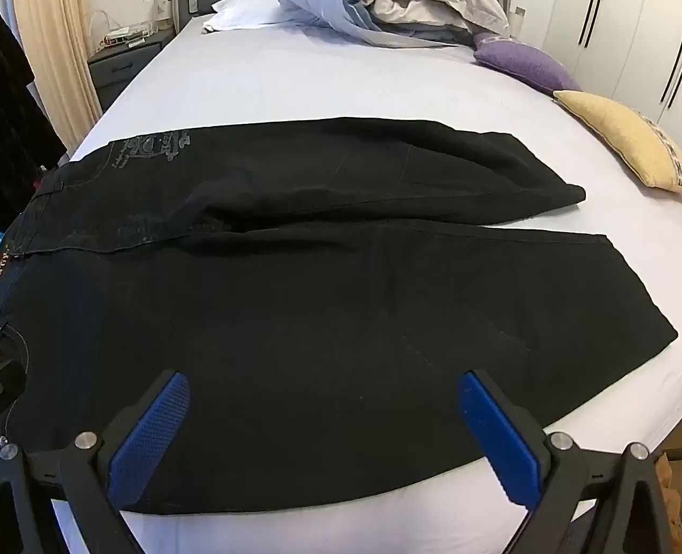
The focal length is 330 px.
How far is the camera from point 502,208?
0.970 ft

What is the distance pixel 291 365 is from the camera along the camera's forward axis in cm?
18.9

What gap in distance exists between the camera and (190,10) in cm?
123.4

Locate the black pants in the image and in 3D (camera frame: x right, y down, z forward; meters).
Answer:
[322, 290], at (-0.012, 0.009, 0.222)

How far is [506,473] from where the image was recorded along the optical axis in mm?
68

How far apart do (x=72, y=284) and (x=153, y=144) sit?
7.56 inches

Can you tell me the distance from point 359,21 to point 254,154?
65.3cm

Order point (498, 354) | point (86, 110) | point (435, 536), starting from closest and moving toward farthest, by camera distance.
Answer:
1. point (435, 536)
2. point (498, 354)
3. point (86, 110)

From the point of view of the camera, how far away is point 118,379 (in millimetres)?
168

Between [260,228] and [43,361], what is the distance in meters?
0.205

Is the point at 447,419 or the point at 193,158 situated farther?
the point at 193,158

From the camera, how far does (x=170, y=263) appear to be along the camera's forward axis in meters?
0.223

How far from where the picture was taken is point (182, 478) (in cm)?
14.2

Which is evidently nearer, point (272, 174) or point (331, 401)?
point (331, 401)

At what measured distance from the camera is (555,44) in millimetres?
867

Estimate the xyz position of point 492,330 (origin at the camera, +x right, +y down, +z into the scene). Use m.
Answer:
(0.110, 0.038, 0.218)

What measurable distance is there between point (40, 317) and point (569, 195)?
0.559 meters

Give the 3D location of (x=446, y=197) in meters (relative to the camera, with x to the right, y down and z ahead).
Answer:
(0.099, -0.073, 0.291)
